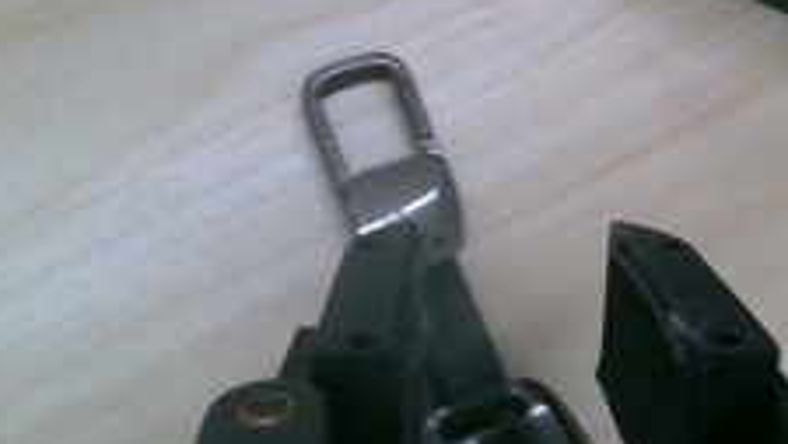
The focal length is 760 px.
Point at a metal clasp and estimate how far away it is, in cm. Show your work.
Pixel: (376, 124)
Opposite edges: (333, 184), (437, 142)
Apparent size = √((437 - 333)² + (184 - 142)²) = 112 px
Actual size ≈ 2.1 cm
Depth = focal length · actual size / apparent size = 760 · 2.1 / 112 = 14.2 cm
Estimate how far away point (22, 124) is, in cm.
13.4
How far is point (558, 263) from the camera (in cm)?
15.1
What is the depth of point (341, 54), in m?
0.147
